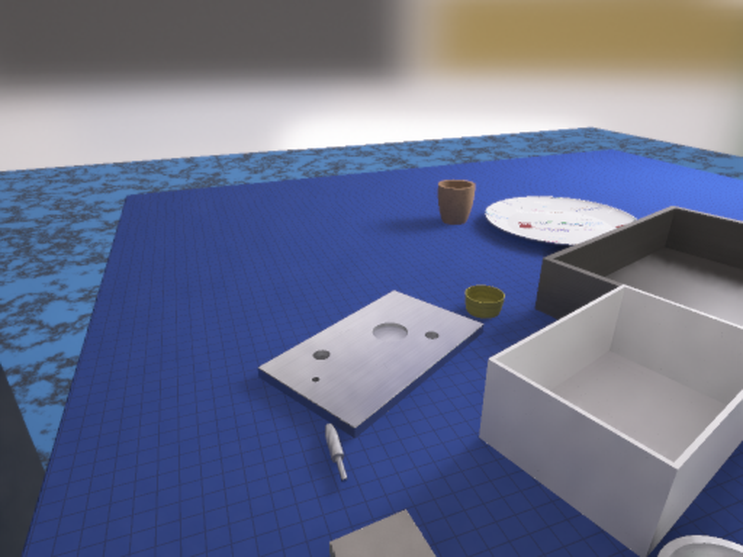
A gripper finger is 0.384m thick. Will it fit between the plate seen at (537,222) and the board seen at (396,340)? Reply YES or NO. NO
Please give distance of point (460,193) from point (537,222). around 0.123m
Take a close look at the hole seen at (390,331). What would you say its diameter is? around 0.031m
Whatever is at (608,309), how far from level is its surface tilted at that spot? around 90°
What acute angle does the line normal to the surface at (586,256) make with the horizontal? around 0°
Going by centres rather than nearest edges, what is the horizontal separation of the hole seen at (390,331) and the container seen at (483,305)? around 0.107m
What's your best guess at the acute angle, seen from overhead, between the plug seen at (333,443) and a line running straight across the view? around 74°
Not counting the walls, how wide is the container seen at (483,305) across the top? around 0.036m
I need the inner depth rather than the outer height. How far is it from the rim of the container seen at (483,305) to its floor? around 0.014m
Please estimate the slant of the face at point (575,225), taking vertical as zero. around 90°
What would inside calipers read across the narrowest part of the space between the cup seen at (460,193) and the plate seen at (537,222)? around 0.021m
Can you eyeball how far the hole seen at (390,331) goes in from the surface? around 0.004m
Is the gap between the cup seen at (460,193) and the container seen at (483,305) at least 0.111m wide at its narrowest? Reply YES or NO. YES
